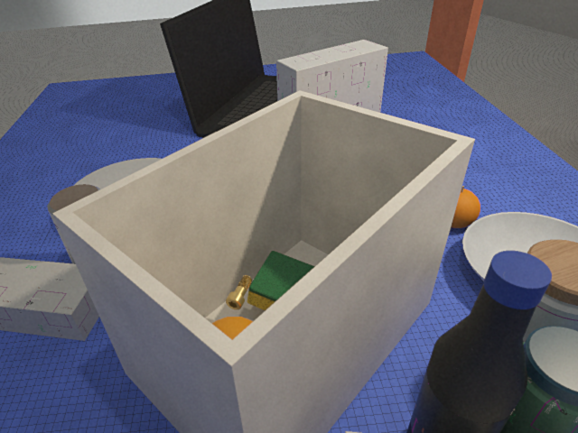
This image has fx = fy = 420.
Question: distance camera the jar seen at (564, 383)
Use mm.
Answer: ~292 millimetres.

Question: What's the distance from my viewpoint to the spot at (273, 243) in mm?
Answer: ~557 millimetres.

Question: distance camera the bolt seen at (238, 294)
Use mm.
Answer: ~446 millimetres.

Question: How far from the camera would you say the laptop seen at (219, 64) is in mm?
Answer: ~929 millimetres.

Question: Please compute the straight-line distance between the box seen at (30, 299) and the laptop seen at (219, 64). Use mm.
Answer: ~647 millimetres.

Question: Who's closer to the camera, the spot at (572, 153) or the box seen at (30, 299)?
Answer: The box seen at (30, 299).

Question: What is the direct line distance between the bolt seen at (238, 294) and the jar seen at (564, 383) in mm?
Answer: ~282 millimetres.

